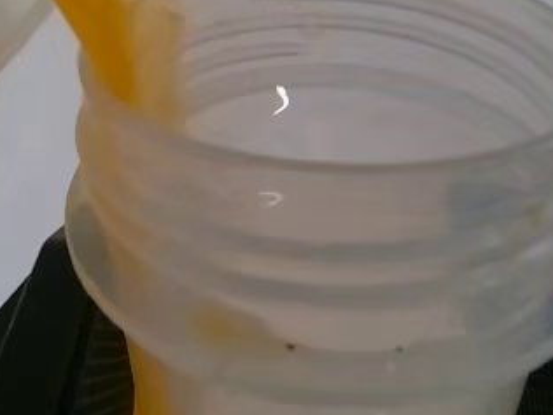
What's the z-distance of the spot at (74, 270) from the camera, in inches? 2.8in.
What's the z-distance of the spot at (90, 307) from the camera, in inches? 2.7in.
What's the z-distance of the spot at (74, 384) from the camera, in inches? 2.5in.
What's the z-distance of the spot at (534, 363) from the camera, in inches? 2.9in.
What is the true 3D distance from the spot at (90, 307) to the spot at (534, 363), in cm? 4.5cm.
